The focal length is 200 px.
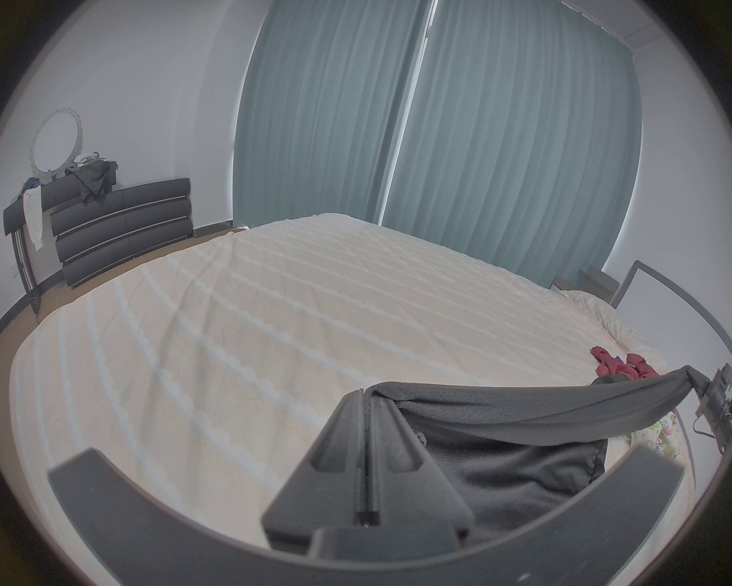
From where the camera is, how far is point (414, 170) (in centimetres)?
115.2

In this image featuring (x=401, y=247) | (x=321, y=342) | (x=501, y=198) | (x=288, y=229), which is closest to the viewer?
(x=321, y=342)

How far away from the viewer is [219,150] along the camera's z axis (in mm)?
1307

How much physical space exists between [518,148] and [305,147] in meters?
1.500

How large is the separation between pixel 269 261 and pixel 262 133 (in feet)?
5.555

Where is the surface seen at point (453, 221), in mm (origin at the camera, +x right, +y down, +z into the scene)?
(594, -483, 1222)

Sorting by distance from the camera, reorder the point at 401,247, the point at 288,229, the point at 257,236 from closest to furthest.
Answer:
1. the point at 257,236
2. the point at 288,229
3. the point at 401,247

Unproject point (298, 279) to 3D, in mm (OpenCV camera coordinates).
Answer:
(-145, -29, 417)

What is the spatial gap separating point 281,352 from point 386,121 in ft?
4.814

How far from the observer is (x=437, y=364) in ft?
0.951

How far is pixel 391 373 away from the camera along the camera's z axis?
0.852ft

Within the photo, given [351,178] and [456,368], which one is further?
[351,178]

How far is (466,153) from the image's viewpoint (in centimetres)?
99.8

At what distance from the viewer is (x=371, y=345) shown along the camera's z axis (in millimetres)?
299

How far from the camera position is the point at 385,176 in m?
1.219

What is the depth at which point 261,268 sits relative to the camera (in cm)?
42.4

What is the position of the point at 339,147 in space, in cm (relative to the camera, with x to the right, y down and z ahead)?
(-18.5, -105.0, 122.2)

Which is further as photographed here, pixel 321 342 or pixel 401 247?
pixel 401 247

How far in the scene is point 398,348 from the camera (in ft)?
0.996

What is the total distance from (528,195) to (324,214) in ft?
4.293

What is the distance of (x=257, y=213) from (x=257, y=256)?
1.608 metres

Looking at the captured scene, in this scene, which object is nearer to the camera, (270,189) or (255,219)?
(270,189)

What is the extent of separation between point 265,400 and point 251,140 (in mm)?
2115
